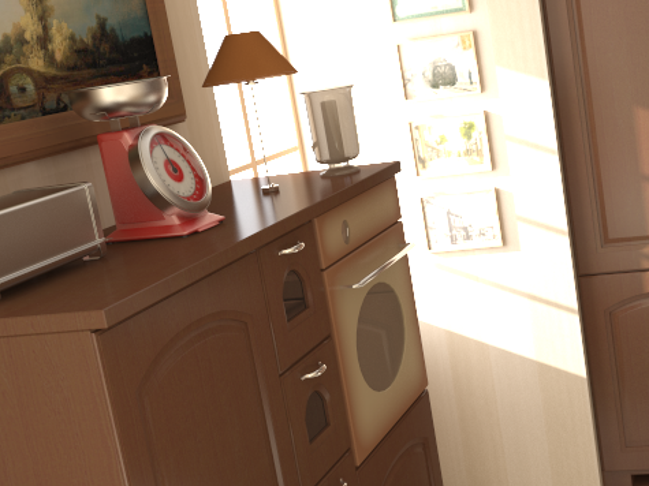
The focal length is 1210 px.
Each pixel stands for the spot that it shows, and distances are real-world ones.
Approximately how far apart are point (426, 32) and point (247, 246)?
179cm

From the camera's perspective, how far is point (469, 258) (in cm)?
406

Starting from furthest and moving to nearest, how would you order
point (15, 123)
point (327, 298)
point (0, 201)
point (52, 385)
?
point (327, 298) > point (15, 123) > point (0, 201) > point (52, 385)

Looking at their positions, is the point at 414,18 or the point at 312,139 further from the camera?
the point at 414,18

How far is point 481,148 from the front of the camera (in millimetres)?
3962

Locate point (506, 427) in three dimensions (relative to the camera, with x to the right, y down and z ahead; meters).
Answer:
(0.63, 0.64, 4.15)

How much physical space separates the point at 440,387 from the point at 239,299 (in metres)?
1.97

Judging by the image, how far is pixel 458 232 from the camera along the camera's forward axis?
13.3ft

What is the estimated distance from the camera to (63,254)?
2.27 m

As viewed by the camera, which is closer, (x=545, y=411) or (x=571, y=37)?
(x=571, y=37)

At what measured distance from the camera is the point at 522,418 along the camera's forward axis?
4.12 metres

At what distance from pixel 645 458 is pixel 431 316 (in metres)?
0.88

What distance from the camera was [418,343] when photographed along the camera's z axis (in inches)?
131

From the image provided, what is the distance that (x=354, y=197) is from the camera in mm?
2970

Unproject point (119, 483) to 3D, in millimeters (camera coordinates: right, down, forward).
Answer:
(-323, 383, 1949)

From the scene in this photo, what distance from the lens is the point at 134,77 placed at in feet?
9.83

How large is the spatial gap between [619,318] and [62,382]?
2448 millimetres

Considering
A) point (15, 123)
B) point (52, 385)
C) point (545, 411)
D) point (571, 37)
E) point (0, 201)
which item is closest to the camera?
point (52, 385)

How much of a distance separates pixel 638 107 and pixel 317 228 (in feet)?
4.96

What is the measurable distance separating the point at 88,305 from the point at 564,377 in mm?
2422

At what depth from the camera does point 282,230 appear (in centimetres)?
252

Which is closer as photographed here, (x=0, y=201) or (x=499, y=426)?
(x=0, y=201)

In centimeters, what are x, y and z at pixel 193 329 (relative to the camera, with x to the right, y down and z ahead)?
(-23, 16, 219)
